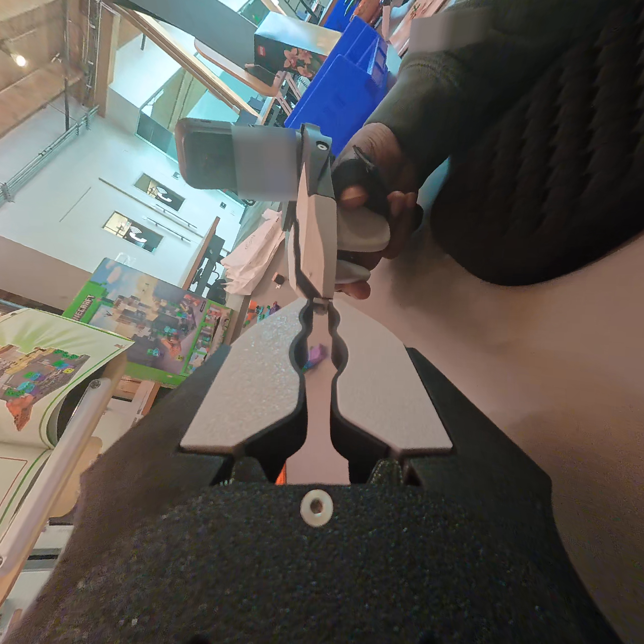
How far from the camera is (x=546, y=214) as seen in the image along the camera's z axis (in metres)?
0.141

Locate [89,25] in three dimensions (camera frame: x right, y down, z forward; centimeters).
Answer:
(-329.2, -418.3, 381.9)

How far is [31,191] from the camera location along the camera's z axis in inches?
150.78

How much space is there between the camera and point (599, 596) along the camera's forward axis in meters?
0.093

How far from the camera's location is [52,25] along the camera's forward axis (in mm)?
3623

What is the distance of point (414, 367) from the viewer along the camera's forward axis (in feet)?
0.284

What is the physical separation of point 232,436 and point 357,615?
40 mm

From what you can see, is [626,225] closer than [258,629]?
No

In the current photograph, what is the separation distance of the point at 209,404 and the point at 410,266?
207 millimetres

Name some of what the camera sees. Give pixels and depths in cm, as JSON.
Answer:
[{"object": "brick-set box", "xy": [157, 320], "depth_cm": 54.9}, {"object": "booklet", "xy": [45, 366], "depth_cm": 35.1}]

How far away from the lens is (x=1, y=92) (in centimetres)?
346.5

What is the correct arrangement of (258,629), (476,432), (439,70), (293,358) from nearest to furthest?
1. (258,629)
2. (476,432)
3. (293,358)
4. (439,70)

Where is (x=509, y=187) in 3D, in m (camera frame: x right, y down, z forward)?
(0.115, -0.083, 0.166)

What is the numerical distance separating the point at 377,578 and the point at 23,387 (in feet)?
1.550

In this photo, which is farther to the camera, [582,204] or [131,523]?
[582,204]

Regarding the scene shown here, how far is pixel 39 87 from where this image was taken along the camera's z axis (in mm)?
3782

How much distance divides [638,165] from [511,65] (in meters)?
0.134

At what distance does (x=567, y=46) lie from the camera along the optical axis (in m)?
0.183
